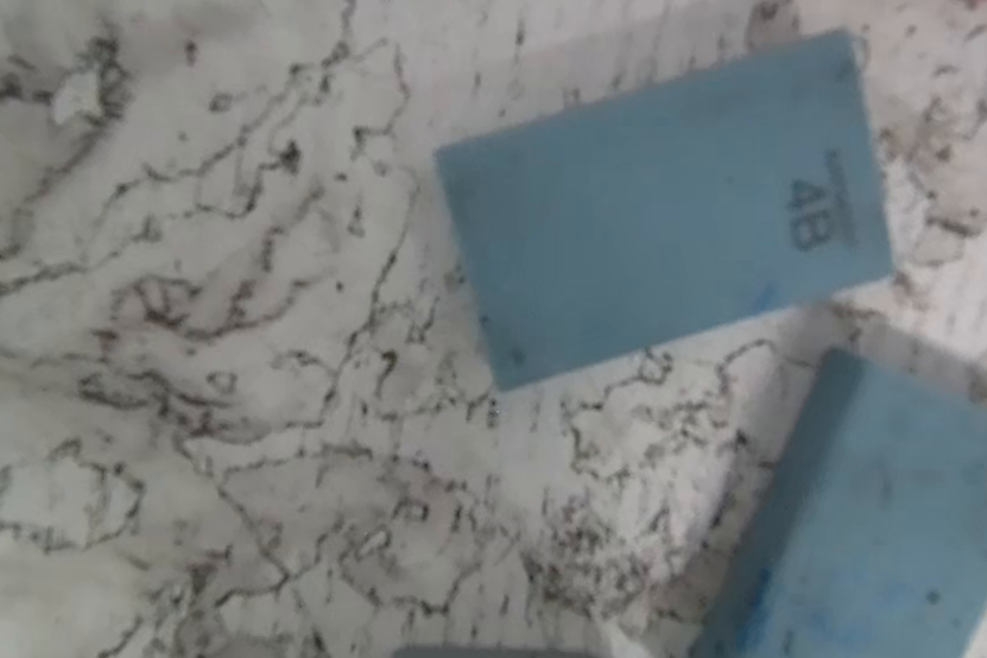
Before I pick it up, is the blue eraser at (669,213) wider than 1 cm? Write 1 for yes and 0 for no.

1

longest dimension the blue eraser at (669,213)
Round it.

4 cm

